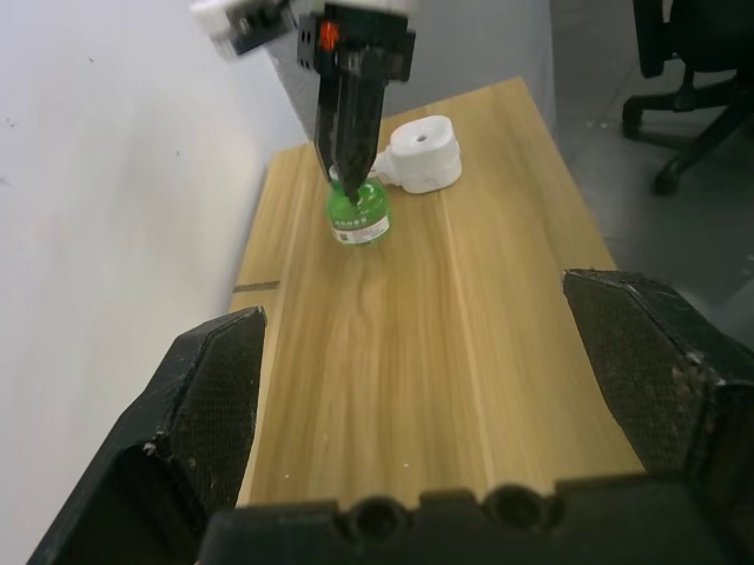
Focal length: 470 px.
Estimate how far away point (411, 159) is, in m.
0.396
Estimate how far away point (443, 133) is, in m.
0.392
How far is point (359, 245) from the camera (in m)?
0.394
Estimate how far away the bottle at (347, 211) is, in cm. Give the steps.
Actual size ~ 5.0 cm
Endpoints: (325, 211), (388, 211)
Apparent size = 388 - 325 = 63 px
Depth = focal length * actual size / apparent size = 470 * 5.0 / 63 = 37.3 cm
